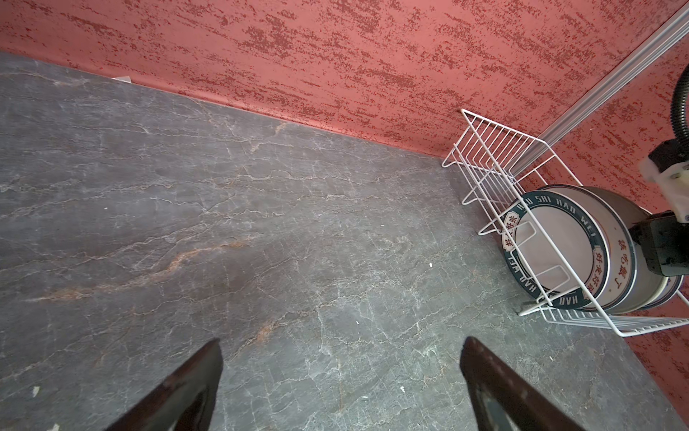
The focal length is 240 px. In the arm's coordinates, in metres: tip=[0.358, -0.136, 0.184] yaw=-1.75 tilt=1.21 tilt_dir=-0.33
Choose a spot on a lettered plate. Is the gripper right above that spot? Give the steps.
Lettered plate: pixel (571, 227)
Spot straight below the gripper: (264, 403)
Error right in the picture ≈ 0.389 m
Error up in the picture ≈ 0.197 m
Picture right, in the arm's axes = (cos(yaw), sin(yaw)) = (cos(-1.75), sin(-1.75)) = (-0.178, -0.984)
Picture up, in the arm's axes = (-sin(yaw), cos(yaw)) = (0.984, -0.178)
Move = error right × picture right + error up × picture up = 0.389 × (-0.178, -0.984) + 0.197 × (0.984, -0.178) = (0.125, -0.418) m
Target = tip + move = (0.358, -0.136) + (0.125, -0.418) = (0.483, -0.554) m
Distance to move = √(0.125² + (-0.418)²) = 0.436 m
Lined up (within 0.02 m)? 0.436 ≥ 0.02, so no
